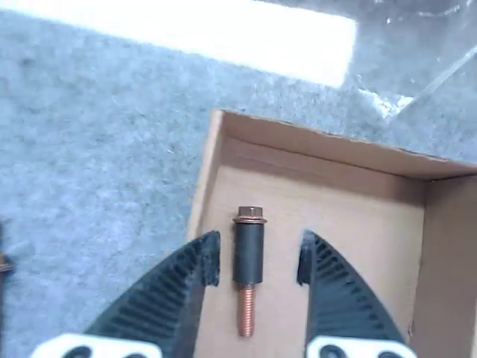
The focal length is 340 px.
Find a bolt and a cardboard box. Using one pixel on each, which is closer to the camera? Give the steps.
Bolt: pixel (249, 220), depth: about 19.2 cm
Cardboard box: pixel (396, 209), depth: about 21.9 cm
Depths: 19.2 < 21.9
Closer to the camera: bolt
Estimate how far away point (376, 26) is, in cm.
23.3
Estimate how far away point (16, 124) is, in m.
0.205
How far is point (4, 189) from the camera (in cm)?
20.0
